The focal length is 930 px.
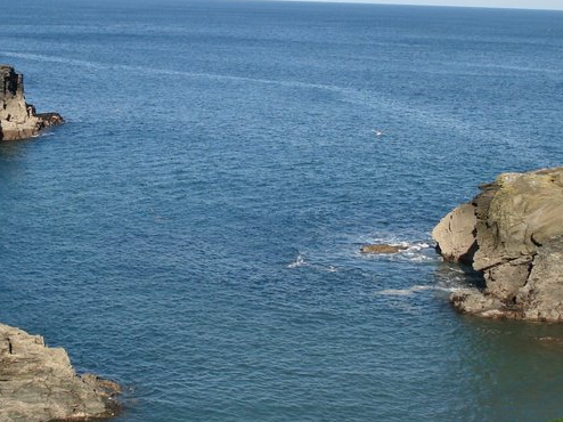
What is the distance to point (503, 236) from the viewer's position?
64285 millimetres

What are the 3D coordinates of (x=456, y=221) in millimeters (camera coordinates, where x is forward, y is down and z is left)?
(72727, 784, -13392)

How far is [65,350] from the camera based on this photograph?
160 ft

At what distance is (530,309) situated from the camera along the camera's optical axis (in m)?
61.9

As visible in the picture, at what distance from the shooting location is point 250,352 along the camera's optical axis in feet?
180

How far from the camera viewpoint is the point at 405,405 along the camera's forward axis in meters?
50.1

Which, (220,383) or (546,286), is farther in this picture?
(546,286)

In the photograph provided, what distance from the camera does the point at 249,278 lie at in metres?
66.5

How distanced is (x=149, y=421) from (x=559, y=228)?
29.9 metres

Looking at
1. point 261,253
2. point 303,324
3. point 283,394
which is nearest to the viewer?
point 283,394

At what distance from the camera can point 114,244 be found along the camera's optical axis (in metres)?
72.4

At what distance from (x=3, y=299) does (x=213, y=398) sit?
733 inches

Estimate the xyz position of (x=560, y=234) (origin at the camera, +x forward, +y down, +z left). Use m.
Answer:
(60.82, 1.43, -17.73)

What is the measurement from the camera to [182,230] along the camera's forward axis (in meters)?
76.7

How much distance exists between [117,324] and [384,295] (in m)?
18.6

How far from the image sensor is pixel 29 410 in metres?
45.5

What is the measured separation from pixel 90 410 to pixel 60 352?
126 inches

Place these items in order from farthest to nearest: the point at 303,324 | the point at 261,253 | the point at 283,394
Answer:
the point at 261,253 > the point at 303,324 > the point at 283,394

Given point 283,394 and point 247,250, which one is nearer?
point 283,394

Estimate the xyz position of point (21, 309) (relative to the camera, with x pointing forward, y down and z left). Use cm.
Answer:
(5858, 624, 1649)

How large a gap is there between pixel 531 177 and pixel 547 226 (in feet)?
16.4

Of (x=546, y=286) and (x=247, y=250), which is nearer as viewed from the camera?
(x=546, y=286)

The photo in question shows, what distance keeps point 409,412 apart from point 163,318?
56.9 feet
